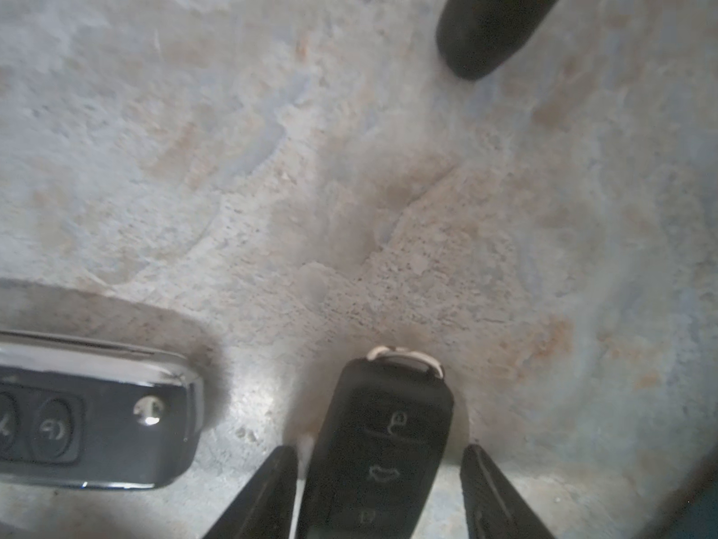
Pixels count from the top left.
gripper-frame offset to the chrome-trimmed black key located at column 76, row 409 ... Left 0.07 metres, up 0.03 metres, back 0.01 metres
